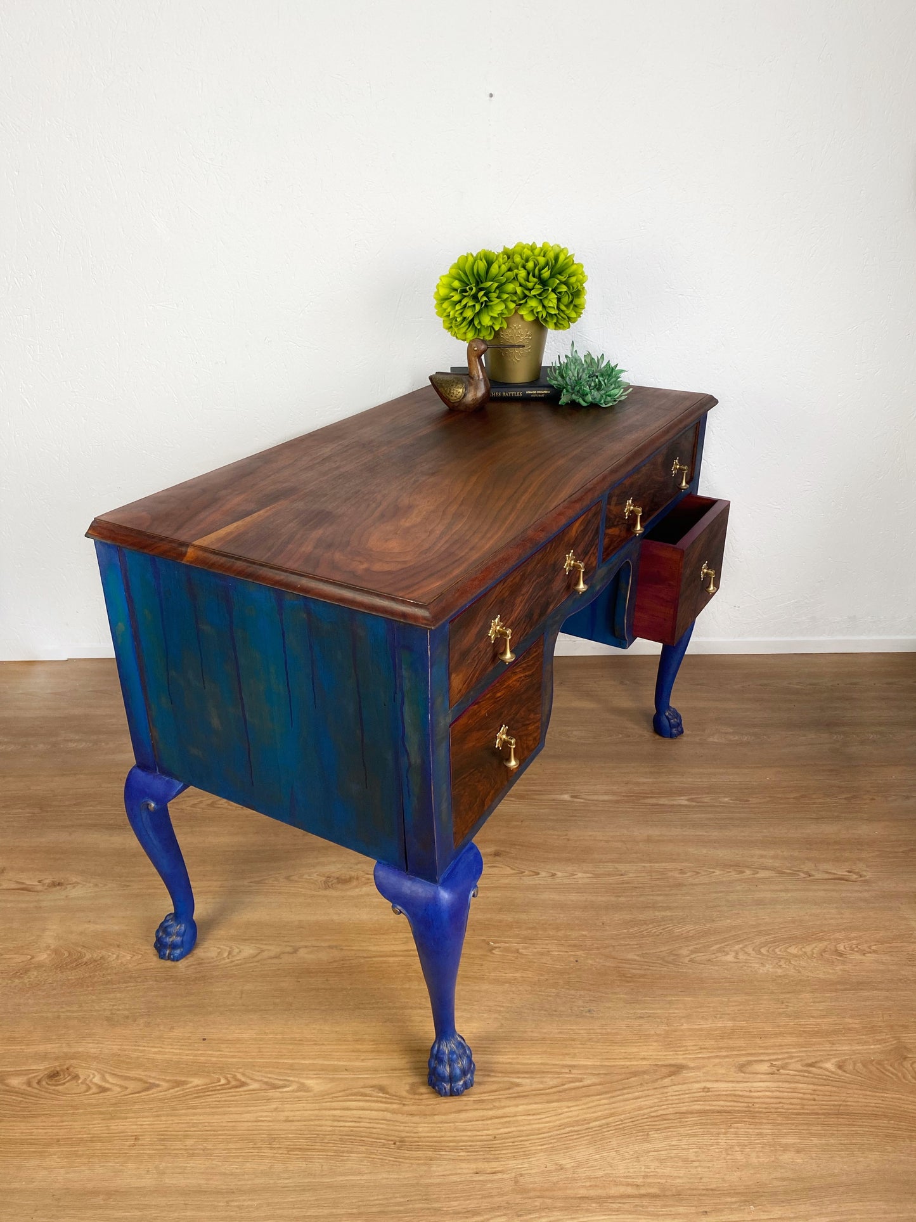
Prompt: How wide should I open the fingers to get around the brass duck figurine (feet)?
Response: 0.4

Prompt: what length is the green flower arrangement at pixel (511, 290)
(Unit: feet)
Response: 1.0

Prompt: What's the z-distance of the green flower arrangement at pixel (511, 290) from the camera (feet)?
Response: 8.8

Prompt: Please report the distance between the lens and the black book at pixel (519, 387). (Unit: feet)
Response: 9.1

